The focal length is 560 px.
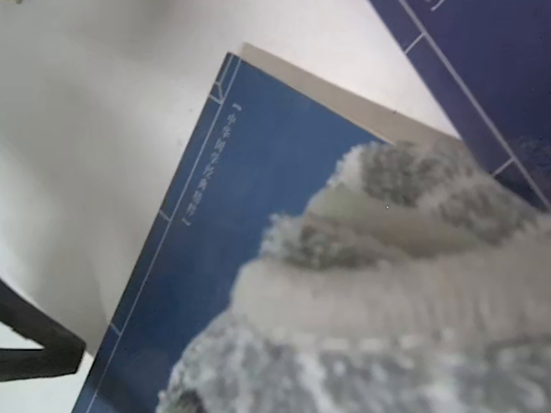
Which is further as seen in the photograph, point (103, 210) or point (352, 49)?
point (103, 210)

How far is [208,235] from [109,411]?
0.283ft

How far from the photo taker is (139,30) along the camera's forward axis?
0.273 metres

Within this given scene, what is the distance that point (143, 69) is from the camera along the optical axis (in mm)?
267

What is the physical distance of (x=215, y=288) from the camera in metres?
0.223

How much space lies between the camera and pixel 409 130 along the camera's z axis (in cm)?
17.7

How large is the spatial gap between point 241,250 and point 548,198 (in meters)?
0.113

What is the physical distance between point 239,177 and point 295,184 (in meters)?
0.028

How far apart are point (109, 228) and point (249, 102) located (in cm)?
9.3

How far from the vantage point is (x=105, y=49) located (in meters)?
0.288

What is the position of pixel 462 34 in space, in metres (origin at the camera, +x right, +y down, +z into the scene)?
(0.058, -0.050, 0.165)

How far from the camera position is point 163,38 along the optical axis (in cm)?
26.1

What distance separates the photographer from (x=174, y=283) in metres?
0.239

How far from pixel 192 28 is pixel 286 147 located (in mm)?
79

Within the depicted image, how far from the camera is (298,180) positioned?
20.3 centimetres

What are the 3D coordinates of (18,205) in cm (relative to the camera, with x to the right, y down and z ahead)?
(-13.2, -0.2, 31.8)

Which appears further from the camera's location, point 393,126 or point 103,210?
point 103,210

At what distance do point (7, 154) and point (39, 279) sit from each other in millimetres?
75

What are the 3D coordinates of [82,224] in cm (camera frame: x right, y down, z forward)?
(-8.9, 0.7, 28.3)

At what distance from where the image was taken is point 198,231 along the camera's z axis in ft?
0.764
